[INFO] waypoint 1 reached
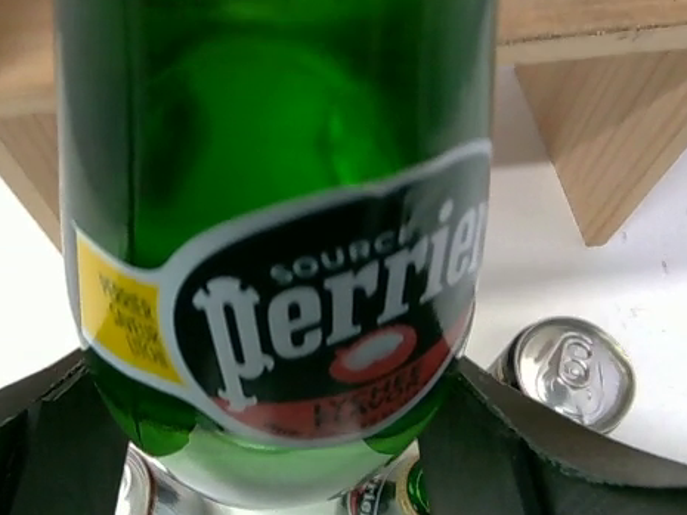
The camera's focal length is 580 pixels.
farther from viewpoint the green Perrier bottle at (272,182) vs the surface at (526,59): surface at (526,59)
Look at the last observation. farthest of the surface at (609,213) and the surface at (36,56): surface at (609,213)
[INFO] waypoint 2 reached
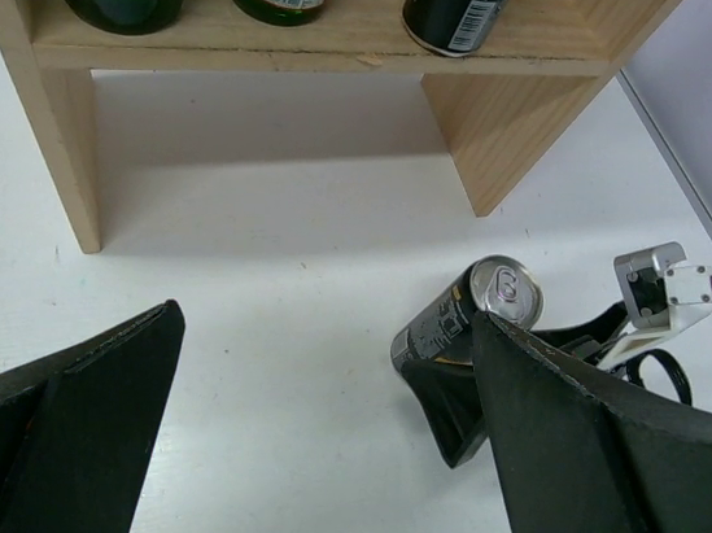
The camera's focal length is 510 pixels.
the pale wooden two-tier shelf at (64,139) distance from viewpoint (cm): 31
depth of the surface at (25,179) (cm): 43
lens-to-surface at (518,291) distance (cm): 34
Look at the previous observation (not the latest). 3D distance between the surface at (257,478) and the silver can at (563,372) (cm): 21
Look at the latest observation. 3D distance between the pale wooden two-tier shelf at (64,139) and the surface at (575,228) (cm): 51
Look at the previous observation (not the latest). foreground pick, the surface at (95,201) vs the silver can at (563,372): surface at (95,201)
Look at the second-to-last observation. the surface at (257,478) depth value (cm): 10
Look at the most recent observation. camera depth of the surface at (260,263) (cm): 46
